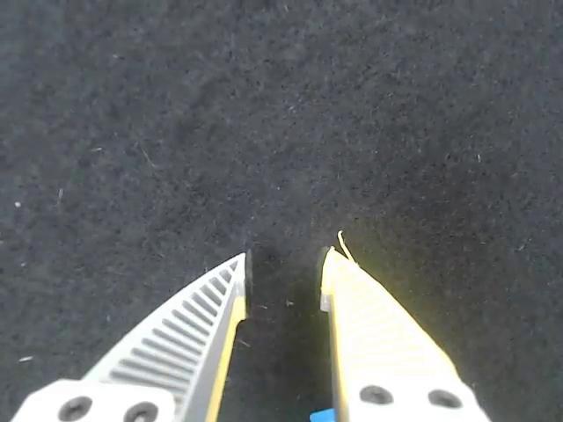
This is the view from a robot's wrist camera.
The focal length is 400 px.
Q: Say the depth of pixel (x=64, y=105). Measure in cm. Roughly is fine.
A: 12 cm
Q: what's the real distance pixel (x=506, y=352) to pixel (x=467, y=177)
Measure in cm. Roughly is fine.
A: 7 cm
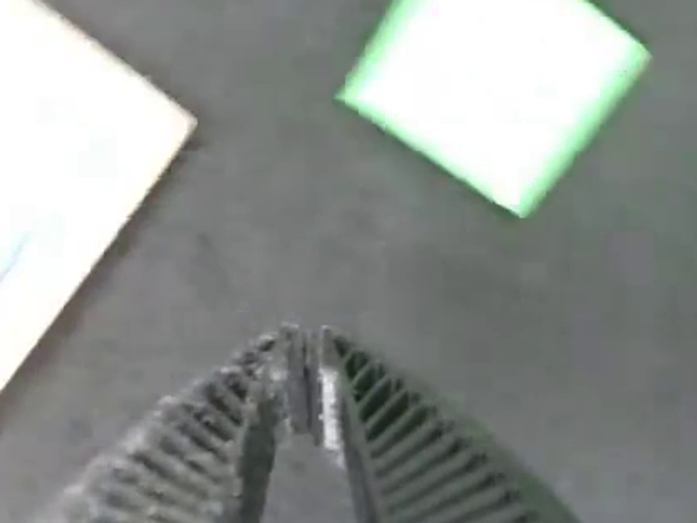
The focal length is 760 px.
Q: Say the depth of pixel (x=597, y=500). Measure in cm. Roughly is fine.
A: 17 cm
Q: what's the real distance pixel (x=158, y=27) to pixel (x=361, y=25)
Measure in cm. Roughly is fine.
A: 4 cm
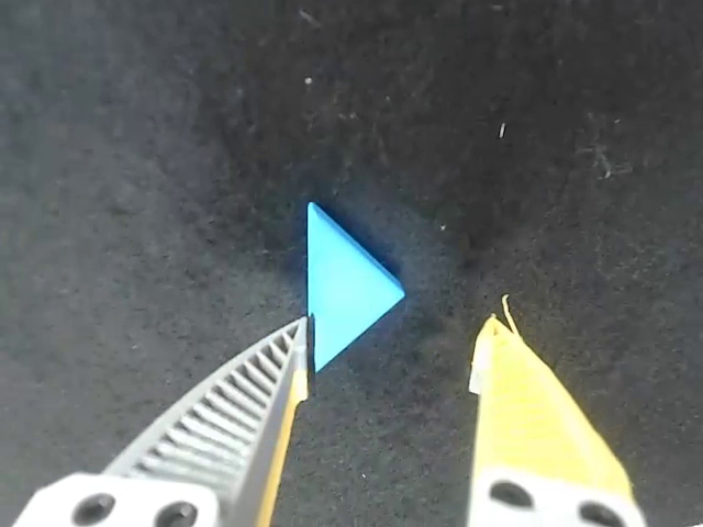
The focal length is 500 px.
Q: Say the depth of pixel (x=365, y=177). Measure in cm. Roughly is fine.
A: 13 cm
Q: what's the real distance pixel (x=365, y=177) to pixel (x=588, y=131)
Measure in cm. Roughly is fine.
A: 6 cm
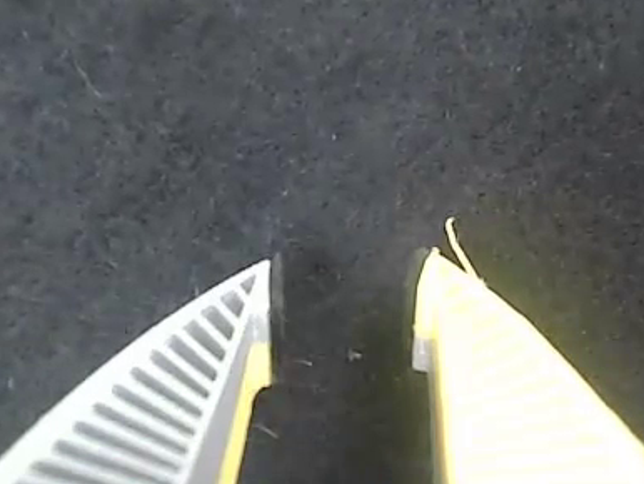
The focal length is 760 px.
Q: Say the depth of pixel (x=604, y=324). Measure in cm. Roughly is fine.
A: 14 cm
Q: what's the real distance pixel (x=369, y=40) to pixel (x=314, y=453)
Measure in cm. Roughly is fine.
A: 7 cm
